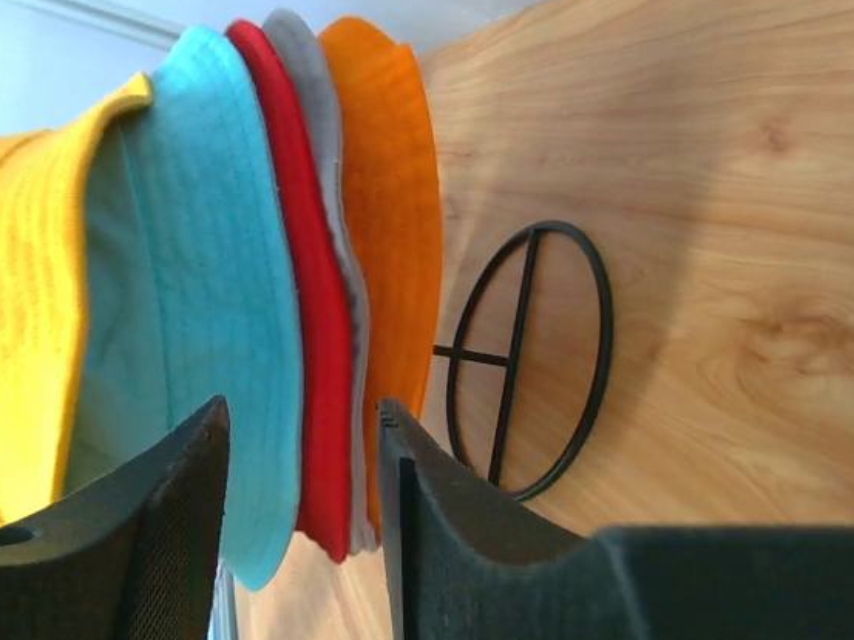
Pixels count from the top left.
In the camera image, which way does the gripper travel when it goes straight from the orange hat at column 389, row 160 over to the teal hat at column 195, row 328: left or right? left
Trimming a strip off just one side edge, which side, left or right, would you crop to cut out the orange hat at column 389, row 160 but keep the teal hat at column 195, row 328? right
